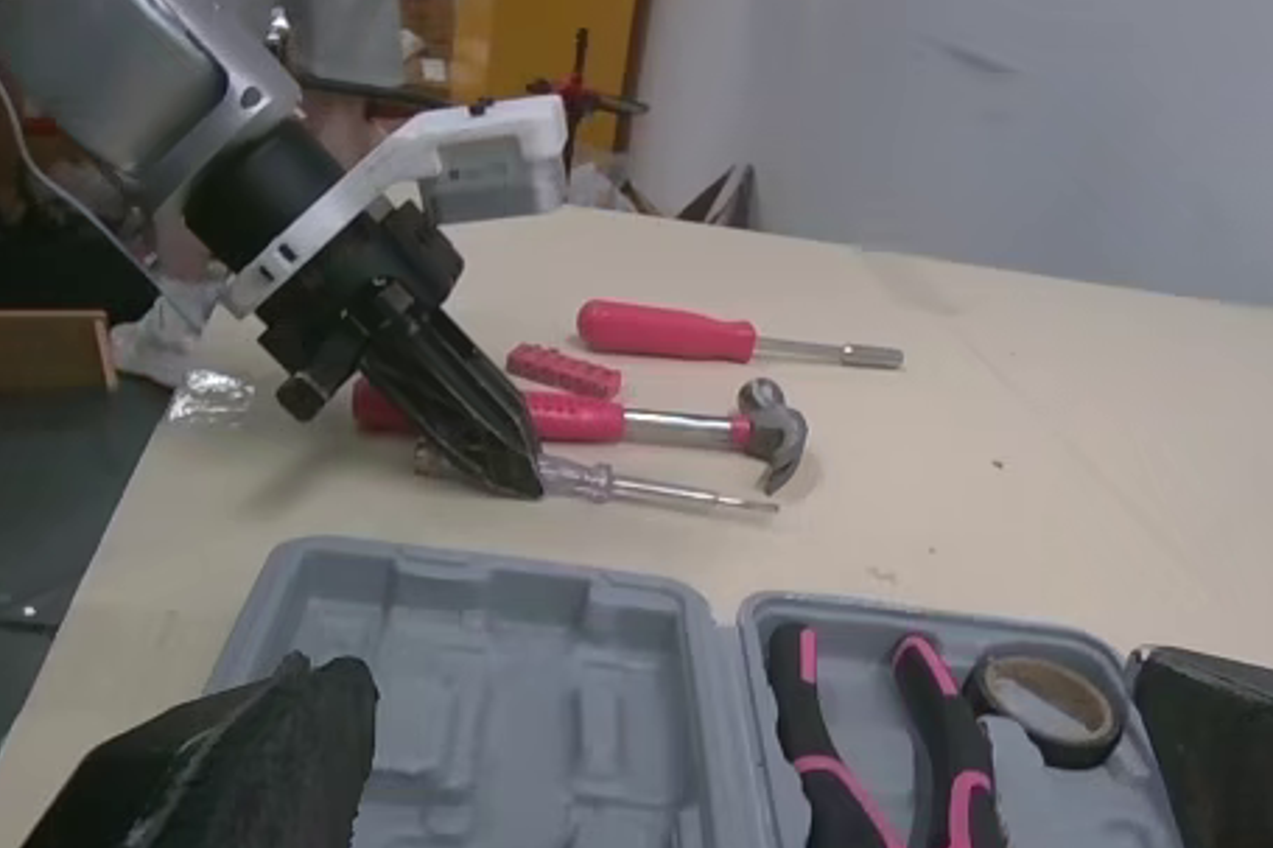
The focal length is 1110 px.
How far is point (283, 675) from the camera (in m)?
0.086
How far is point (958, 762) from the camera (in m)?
0.277
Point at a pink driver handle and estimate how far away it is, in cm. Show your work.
Position in the image: (622, 328)
Endpoints: (577, 323), (758, 343)
Apparent size = sqrt((758 - 577)^2 + (343 - 323)^2) = 182 px
Actual size ≈ 9.0 cm
Distance = focal length * actual size / apparent size = 1110 * 9.0 / 182 = 54.9 cm
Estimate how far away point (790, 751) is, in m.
0.274
